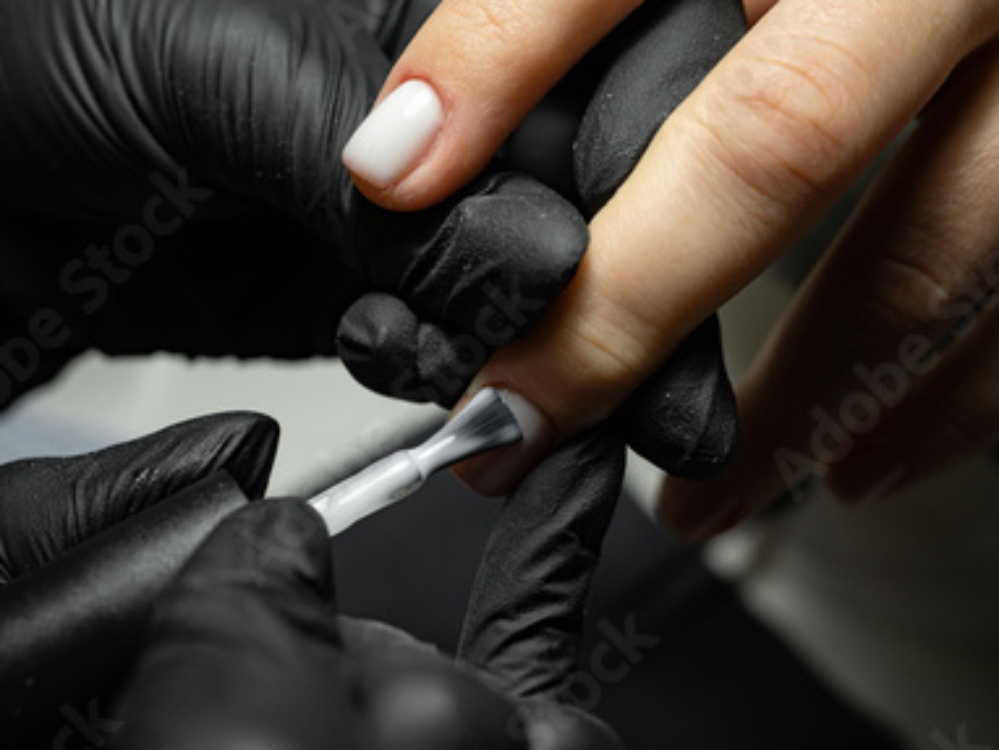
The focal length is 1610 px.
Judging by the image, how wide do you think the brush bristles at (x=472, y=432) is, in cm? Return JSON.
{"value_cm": 0.5}

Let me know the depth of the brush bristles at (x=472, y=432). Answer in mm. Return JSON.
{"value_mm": 177}

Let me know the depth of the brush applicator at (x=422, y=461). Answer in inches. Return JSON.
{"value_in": 6.8}

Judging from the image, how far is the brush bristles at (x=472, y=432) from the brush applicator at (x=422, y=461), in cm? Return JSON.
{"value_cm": 0.8}

